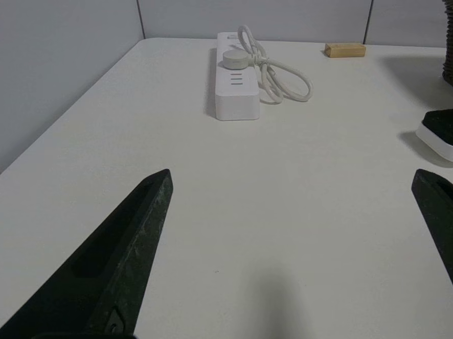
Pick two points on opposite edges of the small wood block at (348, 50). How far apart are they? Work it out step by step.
Real size ~ 6.6 cm
Opposite edges: (324, 50), (365, 50)
Size in the image = 365 - 324 = 41 px
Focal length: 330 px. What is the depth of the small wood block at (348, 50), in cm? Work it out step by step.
Depth = focal length * real size / size in the image = 330 * 6.6 / 41 = 53.1 cm
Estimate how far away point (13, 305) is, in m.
0.211
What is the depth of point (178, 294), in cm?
22.0
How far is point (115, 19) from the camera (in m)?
0.493
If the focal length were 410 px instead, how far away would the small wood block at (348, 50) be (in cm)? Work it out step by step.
Depth = focal length * real size / size in the image = 410 * 6.6 / 41 = 66.0 cm
